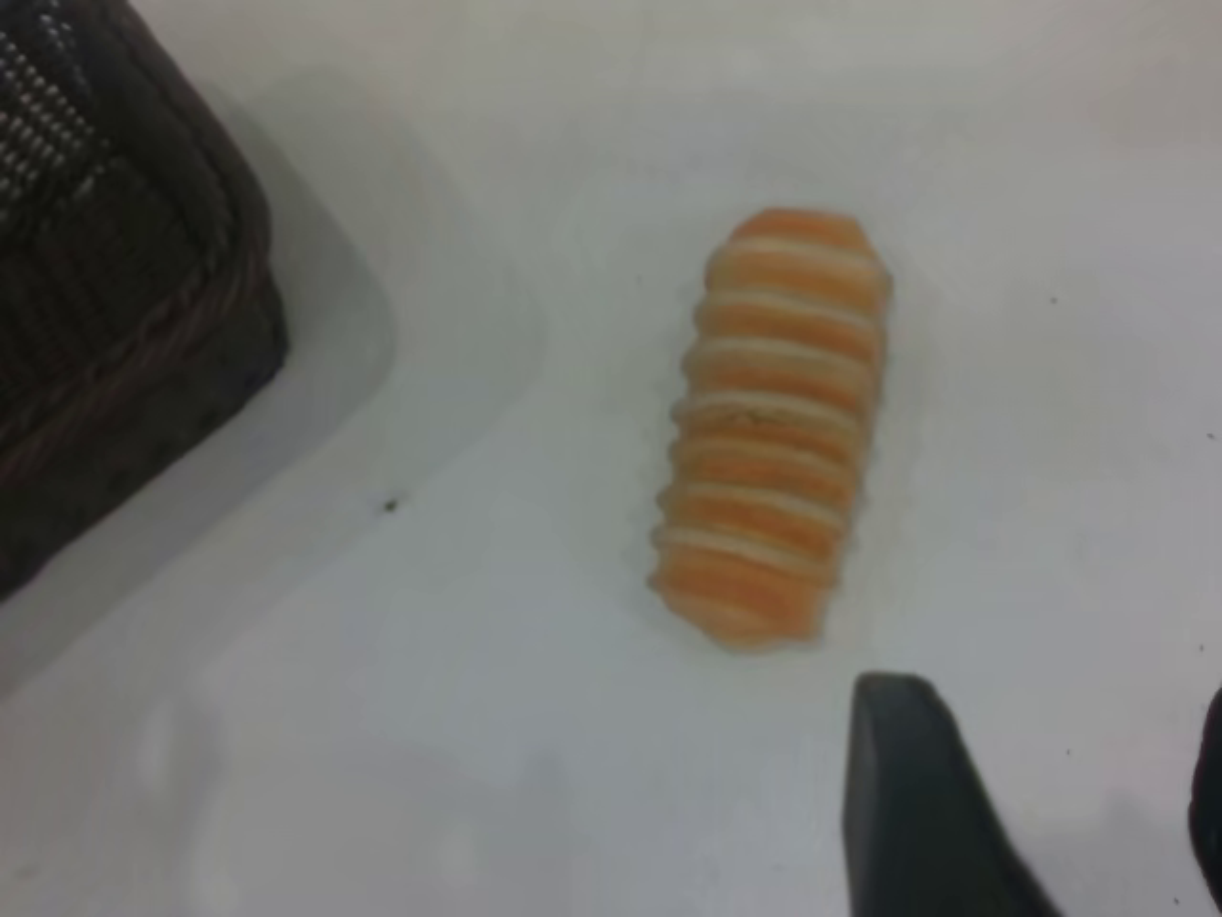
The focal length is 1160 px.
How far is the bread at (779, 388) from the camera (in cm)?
38.9
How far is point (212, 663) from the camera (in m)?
0.43
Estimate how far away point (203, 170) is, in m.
0.38
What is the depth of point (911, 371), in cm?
39.6
